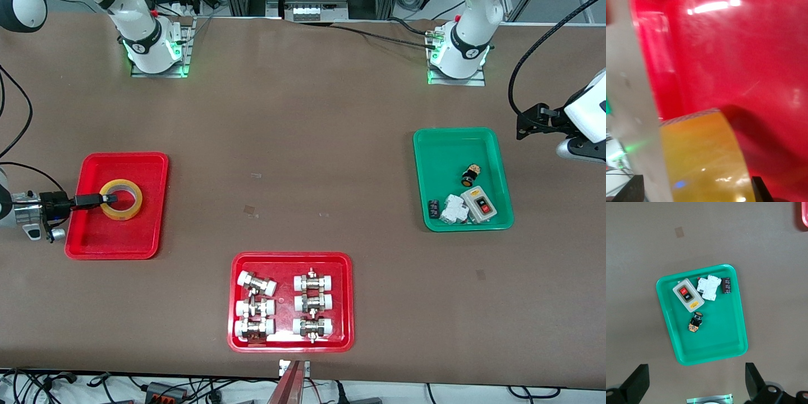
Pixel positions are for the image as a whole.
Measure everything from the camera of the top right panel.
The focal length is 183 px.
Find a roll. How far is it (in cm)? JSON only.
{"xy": [705, 165], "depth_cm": 12.2}
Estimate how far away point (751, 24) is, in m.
0.121
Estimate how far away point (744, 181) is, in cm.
12.0
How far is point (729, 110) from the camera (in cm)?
17.4
